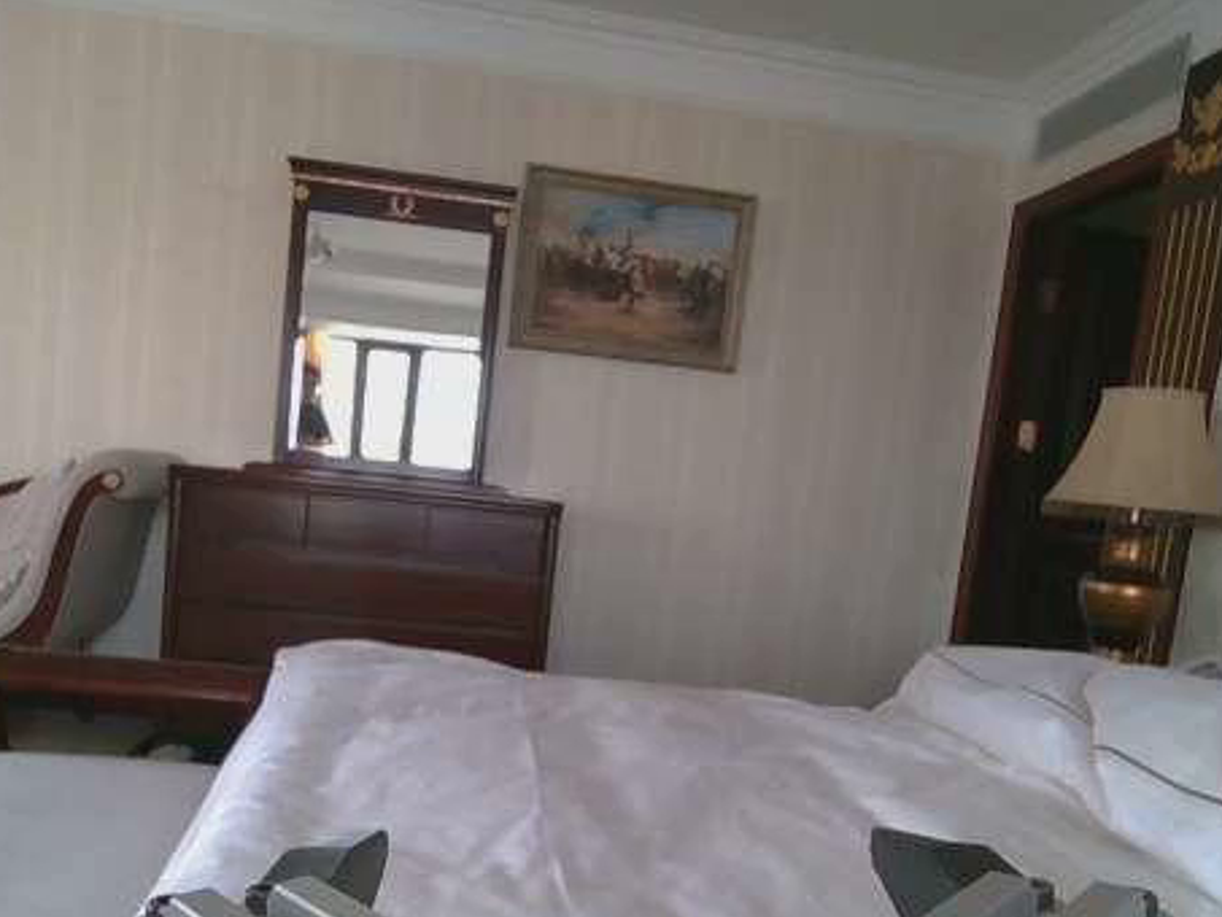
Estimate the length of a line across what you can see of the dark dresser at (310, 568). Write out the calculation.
True size ≈ 112.6 cm
Opposite edges: (167, 557), (552, 587)
Size in pixels = √((552 - 167)² + (587 - 557)²) = 386 px
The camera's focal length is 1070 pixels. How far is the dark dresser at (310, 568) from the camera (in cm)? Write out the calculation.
Distance = focal length · true size / size in pixels = 1070 · 112.6 / 386 = 312.1 cm
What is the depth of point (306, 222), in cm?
339.3
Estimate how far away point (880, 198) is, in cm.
369.5
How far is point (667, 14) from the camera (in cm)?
340.6
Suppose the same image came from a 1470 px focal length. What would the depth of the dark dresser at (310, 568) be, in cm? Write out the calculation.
Distance = focal length · true size / size in pixels = 1470 · 112.6 / 386 = 428.8 cm
